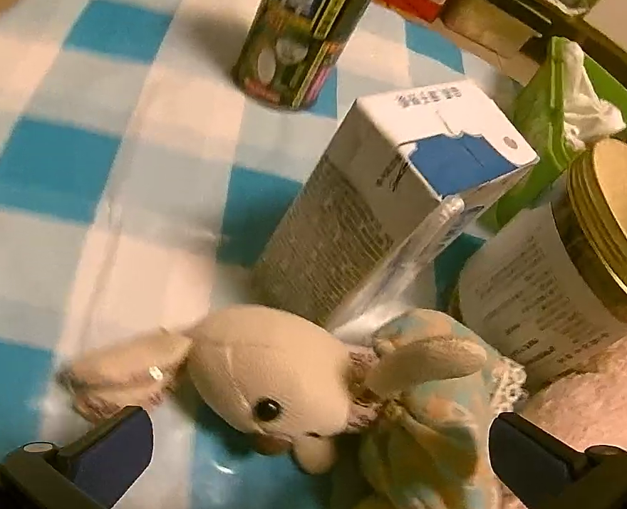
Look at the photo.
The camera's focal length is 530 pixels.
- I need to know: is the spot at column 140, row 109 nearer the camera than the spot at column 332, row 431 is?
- Nope.
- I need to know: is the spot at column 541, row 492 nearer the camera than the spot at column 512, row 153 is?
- Yep.
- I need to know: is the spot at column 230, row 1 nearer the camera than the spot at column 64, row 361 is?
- Nope.
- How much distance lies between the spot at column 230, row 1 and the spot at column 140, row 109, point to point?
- Roughly 13.1 cm.
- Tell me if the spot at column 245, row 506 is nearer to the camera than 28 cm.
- Yep.
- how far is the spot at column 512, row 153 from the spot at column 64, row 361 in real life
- Roughly 17.2 cm.
